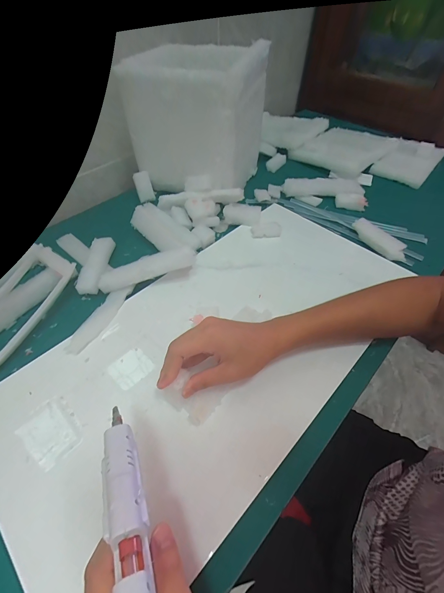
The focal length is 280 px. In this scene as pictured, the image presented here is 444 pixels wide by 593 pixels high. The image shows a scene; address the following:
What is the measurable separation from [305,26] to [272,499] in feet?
3.92

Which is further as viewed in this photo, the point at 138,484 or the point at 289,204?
the point at 289,204

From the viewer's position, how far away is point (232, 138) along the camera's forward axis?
49.9 centimetres

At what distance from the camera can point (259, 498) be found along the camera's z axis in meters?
0.28

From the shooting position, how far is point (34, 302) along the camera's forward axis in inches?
16.71

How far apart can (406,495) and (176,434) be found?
29.9cm

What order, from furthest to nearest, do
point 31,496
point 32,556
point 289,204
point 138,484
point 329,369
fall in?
point 289,204 > point 329,369 > point 31,496 > point 32,556 > point 138,484

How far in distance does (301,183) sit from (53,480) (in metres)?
0.65

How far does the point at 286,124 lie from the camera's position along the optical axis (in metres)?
0.82

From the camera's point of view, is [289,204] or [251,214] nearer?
[251,214]

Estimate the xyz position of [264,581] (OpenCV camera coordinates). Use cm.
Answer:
(5.2, 34.5, 34.1)

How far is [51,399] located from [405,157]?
2.901 ft

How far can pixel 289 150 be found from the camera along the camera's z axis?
28.22 inches

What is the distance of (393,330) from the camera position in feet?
1.15

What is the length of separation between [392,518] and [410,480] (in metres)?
0.05

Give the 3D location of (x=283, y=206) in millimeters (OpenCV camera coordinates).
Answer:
(133, -194, 604)

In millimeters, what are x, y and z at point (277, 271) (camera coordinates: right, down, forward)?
(92, -42, 468)

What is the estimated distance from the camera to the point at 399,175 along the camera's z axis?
71.4 centimetres

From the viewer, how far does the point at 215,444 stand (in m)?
0.31

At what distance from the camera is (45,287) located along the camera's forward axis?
0.43 meters

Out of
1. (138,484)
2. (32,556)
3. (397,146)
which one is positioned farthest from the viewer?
(397,146)

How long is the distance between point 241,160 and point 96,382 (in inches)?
18.85
